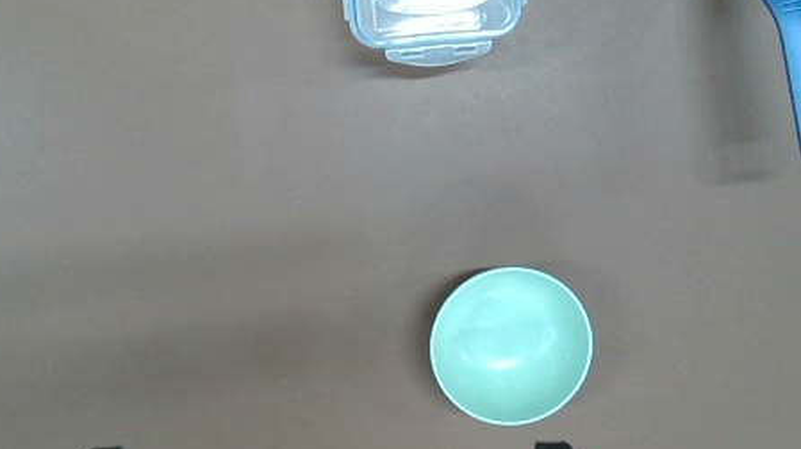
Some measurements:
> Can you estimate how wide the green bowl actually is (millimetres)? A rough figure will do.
137
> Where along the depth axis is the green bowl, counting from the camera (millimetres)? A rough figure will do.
619
